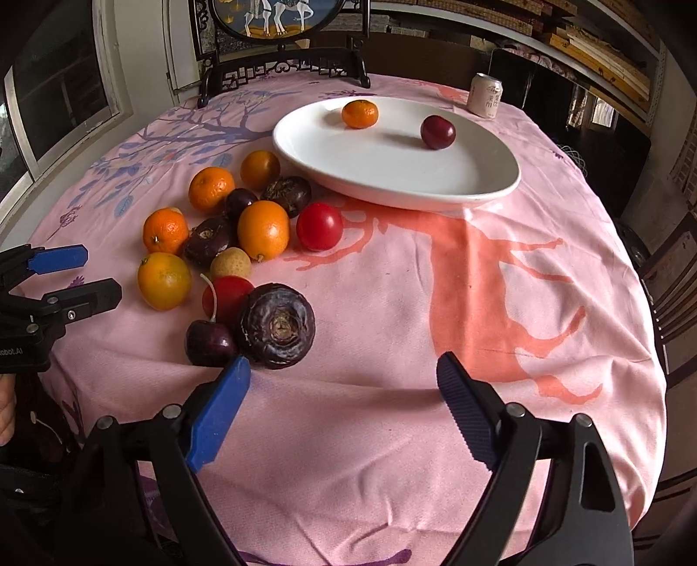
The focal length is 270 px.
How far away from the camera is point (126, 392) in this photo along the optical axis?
0.311 ft

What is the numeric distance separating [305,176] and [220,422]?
20.9 cm

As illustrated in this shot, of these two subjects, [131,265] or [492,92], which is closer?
[131,265]

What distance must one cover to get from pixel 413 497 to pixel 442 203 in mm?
172

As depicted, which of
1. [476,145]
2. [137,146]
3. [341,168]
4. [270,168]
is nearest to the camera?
[270,168]

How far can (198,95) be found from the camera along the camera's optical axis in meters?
0.49

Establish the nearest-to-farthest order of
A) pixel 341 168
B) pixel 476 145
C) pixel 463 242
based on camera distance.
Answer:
pixel 463 242
pixel 341 168
pixel 476 145

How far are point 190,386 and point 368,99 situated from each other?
0.38 metres

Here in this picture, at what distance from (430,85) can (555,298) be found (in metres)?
0.66

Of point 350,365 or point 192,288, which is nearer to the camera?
point 350,365

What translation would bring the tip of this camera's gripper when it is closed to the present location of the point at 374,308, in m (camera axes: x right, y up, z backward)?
(0.016, 0.023, -0.025)

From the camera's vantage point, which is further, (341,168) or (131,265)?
(341,168)

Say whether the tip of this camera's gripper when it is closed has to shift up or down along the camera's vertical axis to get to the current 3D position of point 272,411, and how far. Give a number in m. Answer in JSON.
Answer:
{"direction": "down", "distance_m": 0.022}

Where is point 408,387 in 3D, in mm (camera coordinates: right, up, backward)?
(32, -52, -125)

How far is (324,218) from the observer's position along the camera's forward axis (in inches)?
6.40

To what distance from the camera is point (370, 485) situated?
0.09m

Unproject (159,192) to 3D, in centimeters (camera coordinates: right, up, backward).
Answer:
(-20.3, 10.1, -23.0)

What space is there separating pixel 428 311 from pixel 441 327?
0.01 m

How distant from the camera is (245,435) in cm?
10.2

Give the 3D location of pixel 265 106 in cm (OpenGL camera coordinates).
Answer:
(-13.6, 30.5, -37.3)

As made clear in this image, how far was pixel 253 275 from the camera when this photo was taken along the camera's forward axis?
0.17 meters

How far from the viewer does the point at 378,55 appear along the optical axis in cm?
88.1

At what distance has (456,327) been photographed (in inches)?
5.74

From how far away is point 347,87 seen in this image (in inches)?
17.69

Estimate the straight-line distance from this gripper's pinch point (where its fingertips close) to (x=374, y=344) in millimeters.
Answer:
19

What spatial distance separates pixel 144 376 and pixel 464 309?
0.597 ft

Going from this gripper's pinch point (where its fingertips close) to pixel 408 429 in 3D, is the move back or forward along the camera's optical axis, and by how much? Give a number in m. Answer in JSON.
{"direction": "back", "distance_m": 0.022}
